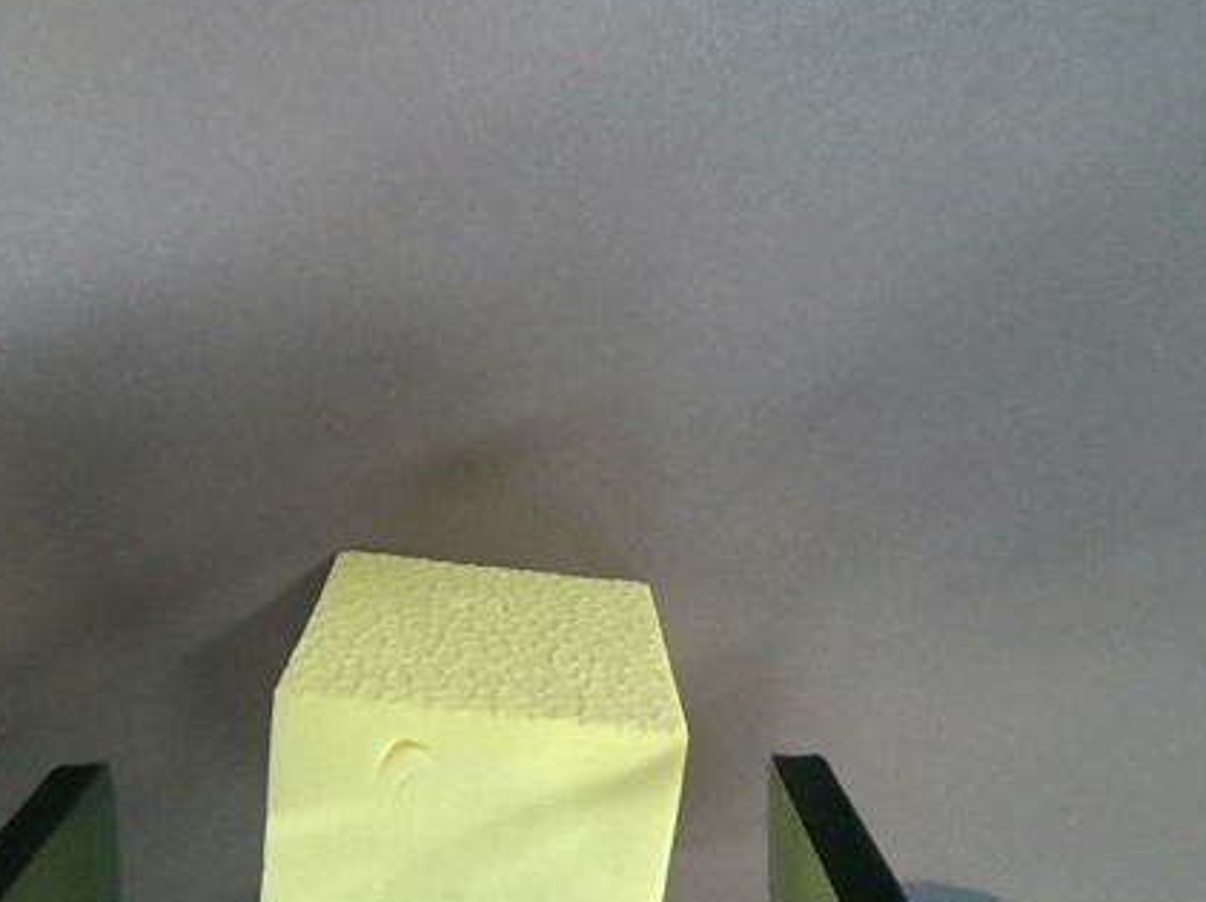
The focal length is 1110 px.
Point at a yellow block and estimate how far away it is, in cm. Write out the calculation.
Pixel: (482, 731)
Edges: (269, 803), (672, 834)
Span in the image = √((672 − 269)² + (834 − 803)²) = 404 px
Actual span ≈ 5.8 cm
Depth = focal length × actual span / span in the image = 1110 × 5.8 / 404 = 15.9 cm
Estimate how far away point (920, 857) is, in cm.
22.6
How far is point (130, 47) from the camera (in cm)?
19.6
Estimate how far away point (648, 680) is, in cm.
17.6
